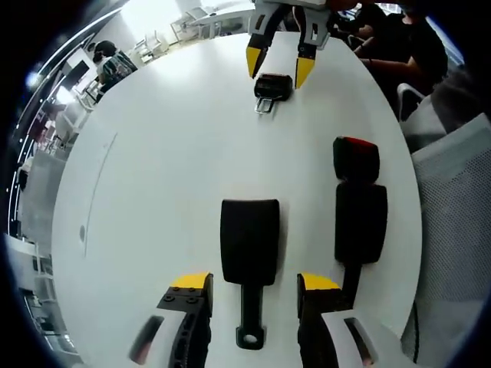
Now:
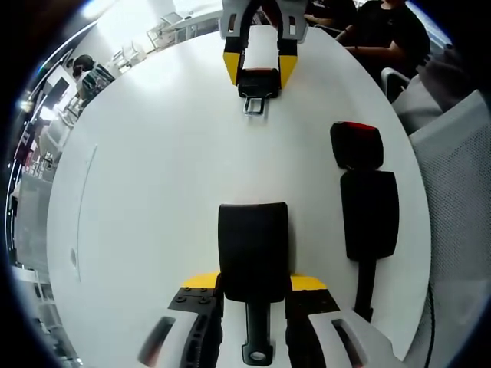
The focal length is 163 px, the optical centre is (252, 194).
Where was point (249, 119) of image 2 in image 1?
[259, 117]
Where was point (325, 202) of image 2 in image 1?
[319, 206]
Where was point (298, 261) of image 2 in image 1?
[287, 255]
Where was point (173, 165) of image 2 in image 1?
[186, 155]
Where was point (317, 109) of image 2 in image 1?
[325, 118]
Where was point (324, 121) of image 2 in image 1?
[330, 129]
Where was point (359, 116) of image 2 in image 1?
[365, 128]
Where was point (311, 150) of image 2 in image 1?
[313, 156]
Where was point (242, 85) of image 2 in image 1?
[258, 86]
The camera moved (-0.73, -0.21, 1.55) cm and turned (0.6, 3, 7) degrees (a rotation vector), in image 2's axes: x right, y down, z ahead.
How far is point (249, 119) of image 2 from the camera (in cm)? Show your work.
Same point in image 1: (259, 117)
Lens distortion: too large to triangulate
Estimated depth: about 16.9 cm
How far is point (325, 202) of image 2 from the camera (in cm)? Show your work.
Same point in image 1: (319, 206)
Lens distortion: too large to triangulate
Estimated depth: about 13.7 cm
